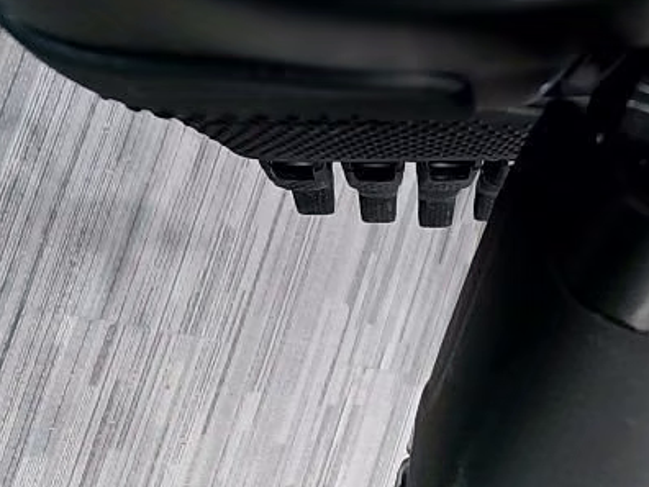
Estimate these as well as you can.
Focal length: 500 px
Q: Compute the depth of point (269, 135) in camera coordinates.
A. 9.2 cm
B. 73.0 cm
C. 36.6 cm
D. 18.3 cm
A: A. 9.2 cm
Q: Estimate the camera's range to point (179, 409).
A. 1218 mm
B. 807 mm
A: B. 807 mm
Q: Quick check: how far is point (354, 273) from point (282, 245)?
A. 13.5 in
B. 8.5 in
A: B. 8.5 in
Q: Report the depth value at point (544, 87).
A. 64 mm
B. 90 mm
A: A. 64 mm
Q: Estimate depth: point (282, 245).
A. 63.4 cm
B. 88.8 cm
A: B. 88.8 cm
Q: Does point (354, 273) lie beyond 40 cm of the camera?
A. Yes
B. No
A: A. Yes
